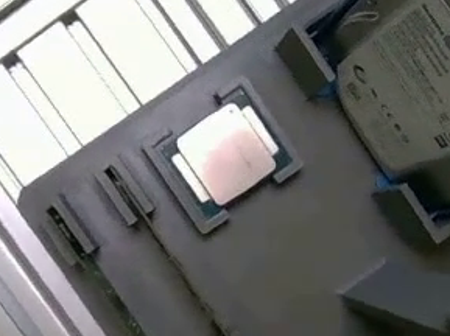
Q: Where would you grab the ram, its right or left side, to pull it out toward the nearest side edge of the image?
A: Left
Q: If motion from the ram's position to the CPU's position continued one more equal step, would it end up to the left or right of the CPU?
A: Right
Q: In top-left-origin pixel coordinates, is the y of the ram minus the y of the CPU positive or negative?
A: Positive
